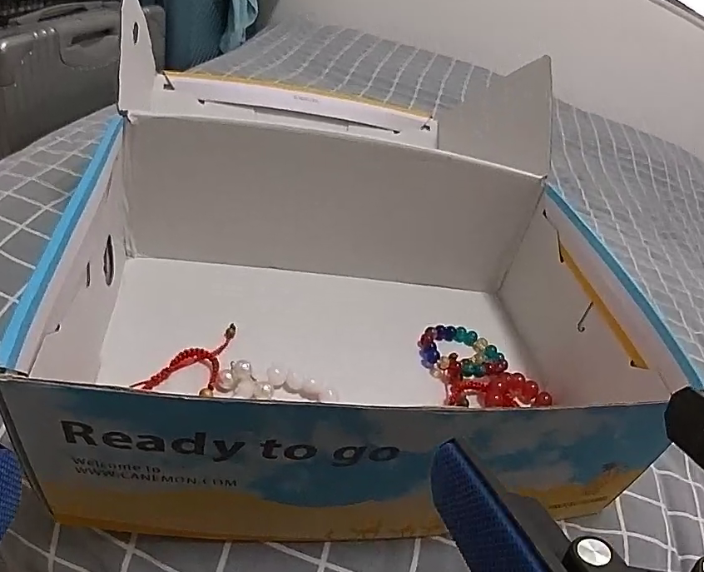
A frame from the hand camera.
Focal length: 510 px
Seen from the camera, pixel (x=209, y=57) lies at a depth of 1036 mm.
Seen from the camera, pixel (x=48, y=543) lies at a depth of 217 mm.
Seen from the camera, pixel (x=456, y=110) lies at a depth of 578 mm.
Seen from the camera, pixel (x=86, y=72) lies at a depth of 682 mm.
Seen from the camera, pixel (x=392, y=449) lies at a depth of 186 mm.
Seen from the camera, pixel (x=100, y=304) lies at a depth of 279 mm.
